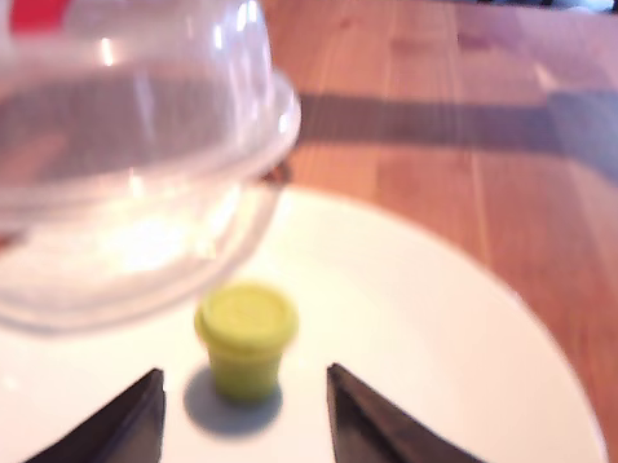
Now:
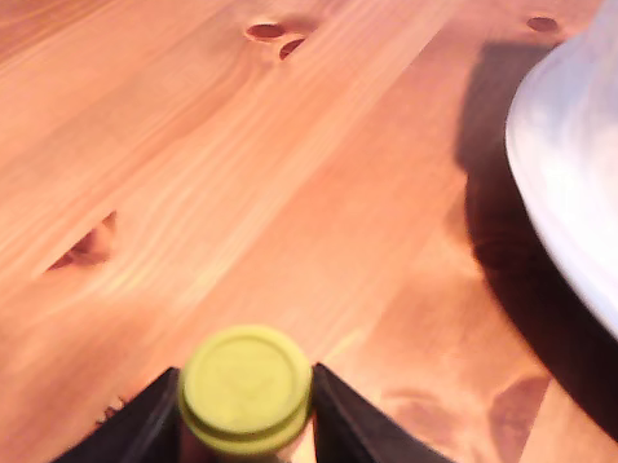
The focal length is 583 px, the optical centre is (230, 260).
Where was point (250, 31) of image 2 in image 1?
out of view
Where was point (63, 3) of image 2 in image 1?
out of view
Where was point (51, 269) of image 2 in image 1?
out of view
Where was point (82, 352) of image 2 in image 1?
out of view
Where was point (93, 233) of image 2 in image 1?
out of view
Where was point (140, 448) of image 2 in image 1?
on the gripper
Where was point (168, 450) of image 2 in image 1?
on the gripper
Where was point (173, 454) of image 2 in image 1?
on the gripper
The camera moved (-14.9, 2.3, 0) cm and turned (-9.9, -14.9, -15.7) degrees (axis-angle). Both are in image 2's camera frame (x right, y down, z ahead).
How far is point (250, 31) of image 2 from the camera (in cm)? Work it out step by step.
In image 1: out of view, so can't triangulate
Depth ≈ 27.7 cm
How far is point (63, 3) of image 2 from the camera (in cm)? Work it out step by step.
In image 1: out of view, so can't triangulate
Depth ≈ 29.2 cm
